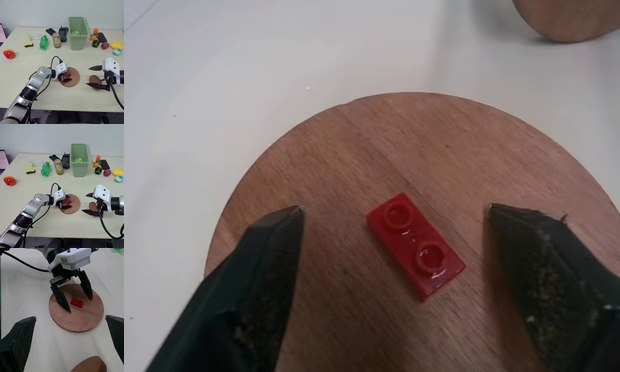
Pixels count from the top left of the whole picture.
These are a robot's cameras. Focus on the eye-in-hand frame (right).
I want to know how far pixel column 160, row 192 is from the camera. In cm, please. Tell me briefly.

12.8 centimeters or so.

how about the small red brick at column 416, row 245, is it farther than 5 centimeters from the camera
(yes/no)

Yes.

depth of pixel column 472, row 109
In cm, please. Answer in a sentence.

It's roughly 12.8 centimeters from the lens.

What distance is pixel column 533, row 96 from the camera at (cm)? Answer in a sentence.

It's roughly 14.3 centimeters from the lens.

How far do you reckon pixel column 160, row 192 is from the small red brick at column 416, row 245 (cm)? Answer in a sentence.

The distance is about 10.9 centimeters.

